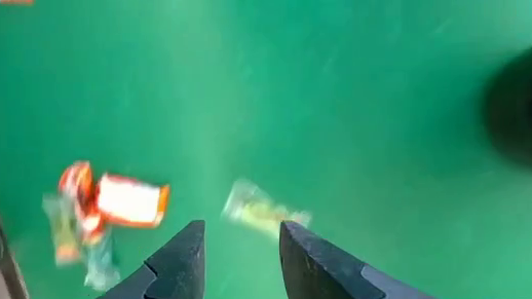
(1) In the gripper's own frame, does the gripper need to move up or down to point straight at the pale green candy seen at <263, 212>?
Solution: down
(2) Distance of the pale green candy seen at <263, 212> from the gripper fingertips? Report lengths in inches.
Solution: 8.4
